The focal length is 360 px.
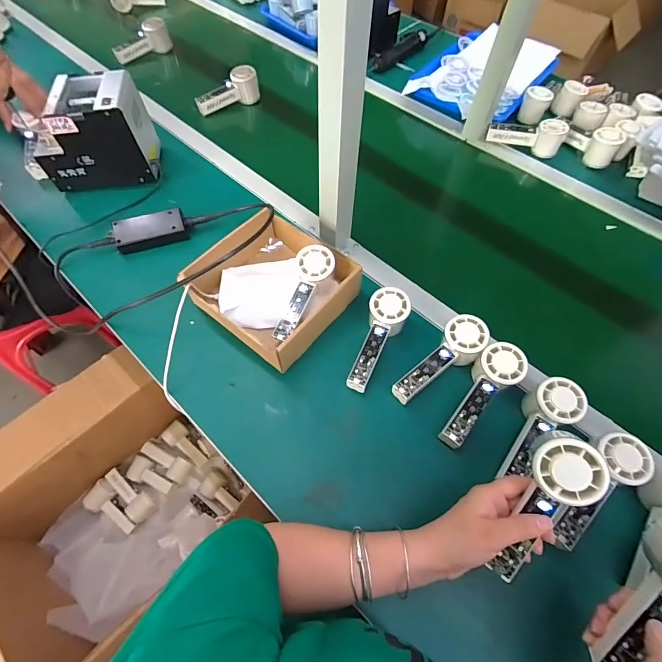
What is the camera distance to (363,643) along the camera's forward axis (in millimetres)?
279

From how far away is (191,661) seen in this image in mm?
183

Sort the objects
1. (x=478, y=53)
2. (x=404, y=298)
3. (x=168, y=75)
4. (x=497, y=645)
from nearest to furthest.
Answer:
(x=497, y=645) < (x=404, y=298) < (x=478, y=53) < (x=168, y=75)

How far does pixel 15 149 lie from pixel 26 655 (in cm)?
92.6

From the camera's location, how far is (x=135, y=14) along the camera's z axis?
3.711ft

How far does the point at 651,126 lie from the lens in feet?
2.31

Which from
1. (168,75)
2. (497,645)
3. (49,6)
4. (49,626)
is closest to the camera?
(497,645)

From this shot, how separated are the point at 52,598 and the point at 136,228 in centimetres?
80.2

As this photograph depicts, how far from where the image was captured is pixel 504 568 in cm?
34.9

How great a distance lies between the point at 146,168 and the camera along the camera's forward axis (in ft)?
2.19

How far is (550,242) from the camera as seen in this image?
3.137 feet

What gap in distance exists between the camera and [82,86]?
24.63 inches

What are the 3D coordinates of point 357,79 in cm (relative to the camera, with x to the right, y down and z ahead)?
(3.1, -28.9, 41.8)

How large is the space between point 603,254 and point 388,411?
0.70m

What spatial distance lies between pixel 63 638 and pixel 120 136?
95.0 centimetres

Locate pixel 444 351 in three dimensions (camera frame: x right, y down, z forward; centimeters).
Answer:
(15.3, 2.8, 48.9)

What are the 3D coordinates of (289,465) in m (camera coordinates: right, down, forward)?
(-0.053, 0.174, 0.470)

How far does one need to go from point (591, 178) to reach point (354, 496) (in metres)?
0.79

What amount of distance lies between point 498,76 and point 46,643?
1.38 m

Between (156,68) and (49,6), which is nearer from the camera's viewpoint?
(156,68)

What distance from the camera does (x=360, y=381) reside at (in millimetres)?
480

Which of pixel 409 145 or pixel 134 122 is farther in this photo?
pixel 409 145

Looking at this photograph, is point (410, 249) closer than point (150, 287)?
No
